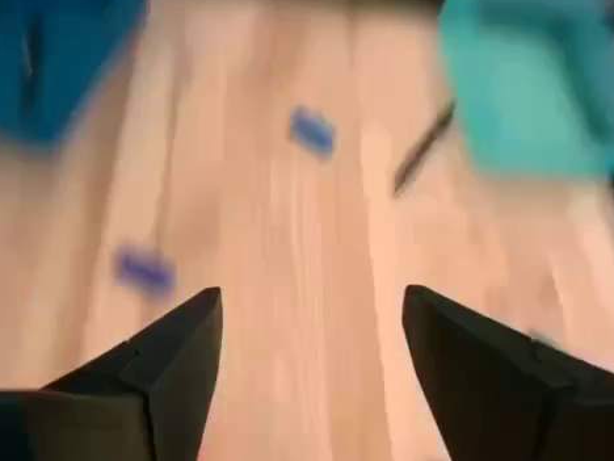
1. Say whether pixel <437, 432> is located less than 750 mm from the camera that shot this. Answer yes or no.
Yes
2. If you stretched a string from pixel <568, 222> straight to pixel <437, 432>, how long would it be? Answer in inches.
Looks like 10.8 in.
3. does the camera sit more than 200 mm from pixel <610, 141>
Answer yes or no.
Yes
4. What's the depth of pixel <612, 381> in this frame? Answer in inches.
It's about 2.6 in away.
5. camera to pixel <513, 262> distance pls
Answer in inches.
Roughly 17.1 in from the viewpoint.
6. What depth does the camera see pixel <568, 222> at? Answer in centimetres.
Depth: 47.3 cm.
